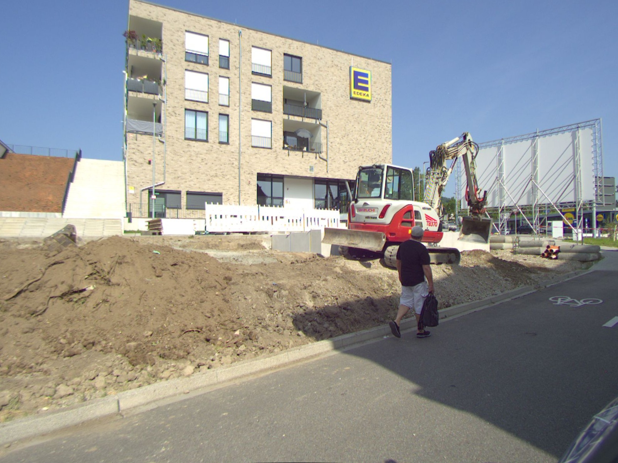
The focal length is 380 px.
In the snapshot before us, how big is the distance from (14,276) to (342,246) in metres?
7.32

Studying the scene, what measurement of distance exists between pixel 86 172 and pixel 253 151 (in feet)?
48.9

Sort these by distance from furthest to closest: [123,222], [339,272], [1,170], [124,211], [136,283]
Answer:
[1,170]
[124,211]
[123,222]
[339,272]
[136,283]

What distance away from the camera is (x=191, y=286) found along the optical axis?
5.91 m

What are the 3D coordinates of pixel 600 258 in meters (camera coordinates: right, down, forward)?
(12.18, 1.09, 16.42)

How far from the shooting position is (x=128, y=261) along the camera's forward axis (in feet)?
18.5

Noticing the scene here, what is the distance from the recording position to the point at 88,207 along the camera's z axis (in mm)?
27397

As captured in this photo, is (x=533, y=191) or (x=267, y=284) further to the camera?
(x=533, y=191)

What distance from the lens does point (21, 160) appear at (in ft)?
114

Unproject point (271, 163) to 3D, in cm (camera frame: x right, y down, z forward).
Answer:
(-335, -576, 3355)

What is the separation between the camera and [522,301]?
8.72 m

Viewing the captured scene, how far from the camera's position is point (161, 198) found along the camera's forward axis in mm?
29523

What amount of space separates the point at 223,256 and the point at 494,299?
245 inches

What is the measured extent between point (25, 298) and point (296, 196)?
106 ft

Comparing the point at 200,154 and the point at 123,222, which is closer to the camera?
the point at 123,222

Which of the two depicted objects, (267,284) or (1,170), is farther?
(1,170)

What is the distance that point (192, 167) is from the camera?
30.4m

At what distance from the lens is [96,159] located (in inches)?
1485

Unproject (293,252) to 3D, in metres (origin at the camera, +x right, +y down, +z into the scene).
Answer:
(-0.42, 0.54, 10.24)

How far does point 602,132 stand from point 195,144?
2582cm

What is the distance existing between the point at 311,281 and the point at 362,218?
3.49 metres

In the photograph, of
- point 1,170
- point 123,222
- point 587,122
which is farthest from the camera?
point 1,170

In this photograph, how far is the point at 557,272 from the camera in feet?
48.3
